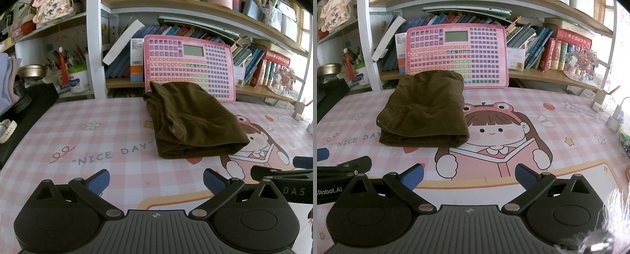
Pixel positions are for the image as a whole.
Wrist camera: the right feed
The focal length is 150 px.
depth check: the bookshelf located at column 551, row 76 beyond the spot at pixel column 496, row 10? Return a boolean.

True

depth from camera for the spot at pixel column 556, row 105
Use metres.

0.364 m.

The spot at pixel column 470, row 36 — depth in metres?

0.373 m.

Which of the spot at pixel column 416, row 149 and the spot at pixel column 447, row 65 is the camera farther from?

The spot at pixel column 447, row 65.

Can you tell if the spot at pixel column 542, row 163 is closer to the camera than the spot at pixel column 535, row 134? Return a boolean.

True

how far is the spot at pixel column 470, row 36 from the bookshelf located at column 551, row 76 in real life
Use metres.

0.327 m.

